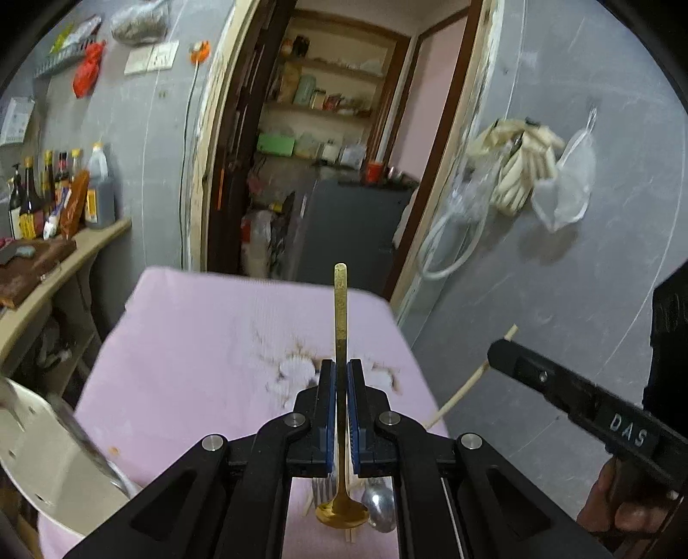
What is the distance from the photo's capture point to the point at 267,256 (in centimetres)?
167.1

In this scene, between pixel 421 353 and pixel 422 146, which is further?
pixel 422 146

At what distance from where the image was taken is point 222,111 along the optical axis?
53.8 cm

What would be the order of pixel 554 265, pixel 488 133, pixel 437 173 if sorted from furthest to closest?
pixel 437 173
pixel 488 133
pixel 554 265

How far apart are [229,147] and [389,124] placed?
3.525ft

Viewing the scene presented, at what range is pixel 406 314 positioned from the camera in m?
0.952

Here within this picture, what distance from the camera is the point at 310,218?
106.7cm

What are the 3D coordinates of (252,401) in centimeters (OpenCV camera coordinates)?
(-10.5, 12.2, 29.0)

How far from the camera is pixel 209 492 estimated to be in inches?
1.93

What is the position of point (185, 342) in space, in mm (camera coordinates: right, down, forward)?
(-220, 61, 327)

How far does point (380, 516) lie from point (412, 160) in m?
1.485

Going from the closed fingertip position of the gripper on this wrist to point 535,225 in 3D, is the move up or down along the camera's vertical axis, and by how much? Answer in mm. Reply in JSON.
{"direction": "up", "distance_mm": 220}

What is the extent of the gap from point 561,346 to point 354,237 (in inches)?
36.52

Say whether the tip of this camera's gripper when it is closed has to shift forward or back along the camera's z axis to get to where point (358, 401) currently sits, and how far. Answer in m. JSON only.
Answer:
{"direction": "back", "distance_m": 0.040}

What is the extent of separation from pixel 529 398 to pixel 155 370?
72.1cm

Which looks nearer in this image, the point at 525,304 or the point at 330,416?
the point at 330,416

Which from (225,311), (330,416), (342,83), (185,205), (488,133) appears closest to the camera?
(330,416)

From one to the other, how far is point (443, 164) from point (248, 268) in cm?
135.8

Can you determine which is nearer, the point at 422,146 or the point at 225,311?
the point at 225,311

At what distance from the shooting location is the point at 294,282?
123.0cm

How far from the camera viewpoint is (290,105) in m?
1.493

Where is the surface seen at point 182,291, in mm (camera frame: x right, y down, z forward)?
(-271, -15, 401)

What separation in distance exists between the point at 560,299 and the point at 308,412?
23.71 inches

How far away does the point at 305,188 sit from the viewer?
45.01 inches

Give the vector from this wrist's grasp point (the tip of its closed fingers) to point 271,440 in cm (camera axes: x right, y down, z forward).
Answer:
(-2.0, 0.8, -6.0)

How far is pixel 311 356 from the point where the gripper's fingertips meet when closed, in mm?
259

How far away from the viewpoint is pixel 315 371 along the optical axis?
0.359 meters
